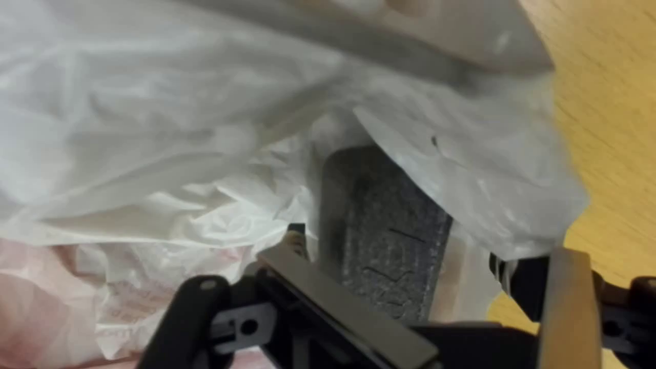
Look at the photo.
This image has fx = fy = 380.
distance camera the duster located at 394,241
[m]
0.153 m
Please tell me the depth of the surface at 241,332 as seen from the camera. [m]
0.109 m
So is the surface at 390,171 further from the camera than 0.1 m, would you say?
yes
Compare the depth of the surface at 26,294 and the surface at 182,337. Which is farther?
the surface at 26,294
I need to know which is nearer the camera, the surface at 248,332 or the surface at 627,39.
the surface at 248,332
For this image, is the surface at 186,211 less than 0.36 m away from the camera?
yes
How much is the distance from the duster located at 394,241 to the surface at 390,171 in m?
0.029 m
